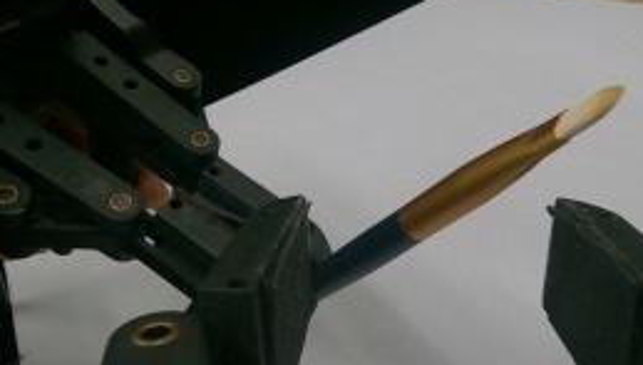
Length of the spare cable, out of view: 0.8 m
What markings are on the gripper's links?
They have small round holes and ringed pivot pins.

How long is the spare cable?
0.8 m

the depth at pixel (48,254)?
14.3 in.

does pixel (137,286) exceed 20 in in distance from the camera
no

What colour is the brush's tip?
Cream or off-white

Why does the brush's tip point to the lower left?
It doesn't; it points to the upper right.

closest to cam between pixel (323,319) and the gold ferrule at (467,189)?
The gold ferrule at (467,189), by the look of it.

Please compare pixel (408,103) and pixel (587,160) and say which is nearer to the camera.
That would be pixel (587,160).

